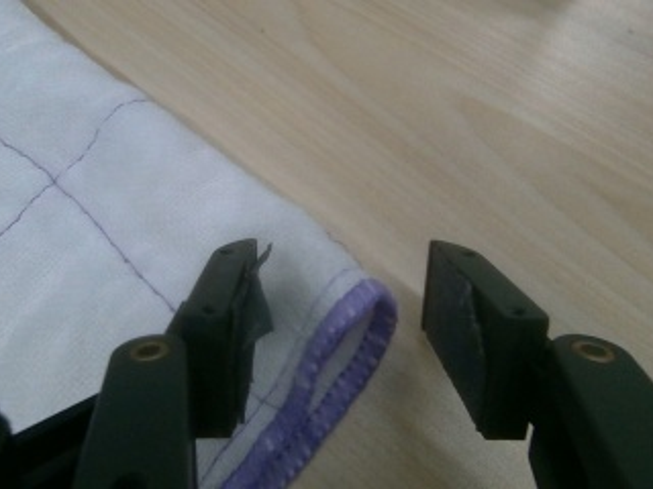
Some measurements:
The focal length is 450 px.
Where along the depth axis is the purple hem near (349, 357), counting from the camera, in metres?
The camera is separated from the purple hem near (349, 357) by 0.109 metres.

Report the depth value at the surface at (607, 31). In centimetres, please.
Measured from the camera, the surface at (607, 31) is 16.1 centimetres away.

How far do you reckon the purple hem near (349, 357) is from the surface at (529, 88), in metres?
The estimated distance from the surface at (529, 88) to the purple hem near (349, 357) is 0.108 metres.

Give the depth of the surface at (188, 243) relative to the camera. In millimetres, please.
The surface at (188, 243) is at a depth of 94 millimetres.

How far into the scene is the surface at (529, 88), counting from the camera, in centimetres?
The surface at (529, 88) lies at roughly 14.9 centimetres from the camera.

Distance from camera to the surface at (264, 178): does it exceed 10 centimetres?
yes

